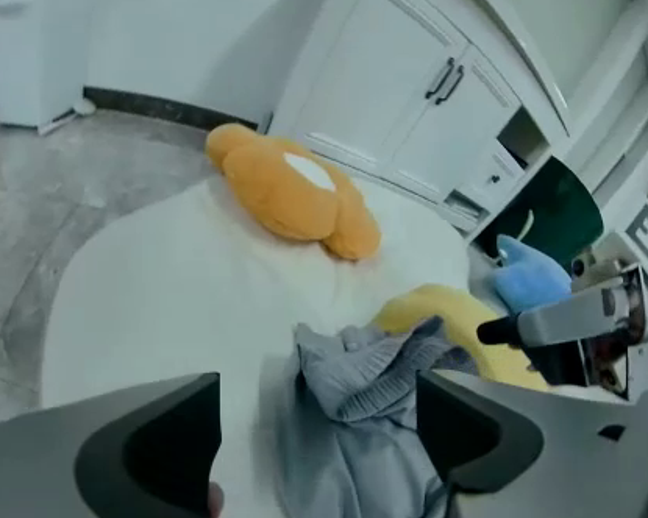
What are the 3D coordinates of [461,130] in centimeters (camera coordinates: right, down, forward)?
(40.6, -38.6, 58.7)

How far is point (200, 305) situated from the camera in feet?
0.604

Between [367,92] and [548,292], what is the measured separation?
2.008 ft

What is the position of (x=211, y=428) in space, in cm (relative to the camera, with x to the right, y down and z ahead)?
(-3.9, 5.9, 6.7)

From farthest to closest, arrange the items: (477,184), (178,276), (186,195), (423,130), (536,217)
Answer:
(536,217), (477,184), (423,130), (186,195), (178,276)

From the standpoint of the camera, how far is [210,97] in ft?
2.667

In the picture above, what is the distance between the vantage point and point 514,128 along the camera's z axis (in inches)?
29.04

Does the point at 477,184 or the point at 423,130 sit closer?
the point at 423,130

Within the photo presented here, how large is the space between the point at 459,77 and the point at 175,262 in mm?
725

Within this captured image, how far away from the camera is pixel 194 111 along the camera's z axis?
0.837 m

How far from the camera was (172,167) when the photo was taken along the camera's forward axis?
668mm

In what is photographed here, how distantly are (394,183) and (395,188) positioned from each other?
0.060 feet

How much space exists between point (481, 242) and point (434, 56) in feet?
4.271

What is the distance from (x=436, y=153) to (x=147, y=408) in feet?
2.617

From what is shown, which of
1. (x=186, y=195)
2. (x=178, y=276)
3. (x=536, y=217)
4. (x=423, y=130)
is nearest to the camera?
(x=178, y=276)

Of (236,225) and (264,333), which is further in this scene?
(236,225)

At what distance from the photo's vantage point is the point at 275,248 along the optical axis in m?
0.287

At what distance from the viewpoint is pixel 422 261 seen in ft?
1.513

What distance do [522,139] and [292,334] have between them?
114.3 cm

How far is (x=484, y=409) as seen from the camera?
1.85 inches

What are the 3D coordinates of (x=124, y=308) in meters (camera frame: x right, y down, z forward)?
(-0.149, 0.036, 0.145)

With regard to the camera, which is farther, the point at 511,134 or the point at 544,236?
the point at 544,236

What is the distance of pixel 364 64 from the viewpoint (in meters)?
0.440
